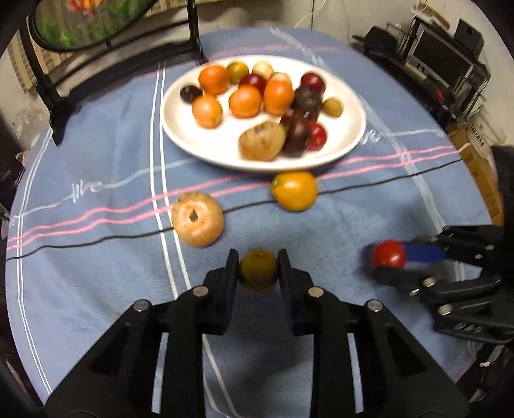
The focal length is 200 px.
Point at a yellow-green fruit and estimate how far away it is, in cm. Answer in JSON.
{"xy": [257, 266], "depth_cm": 10.8}
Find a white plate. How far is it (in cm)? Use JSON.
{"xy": [213, 145], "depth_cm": 20.1}
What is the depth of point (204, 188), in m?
0.187
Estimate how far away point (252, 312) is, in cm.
14.2
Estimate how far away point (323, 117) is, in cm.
23.2
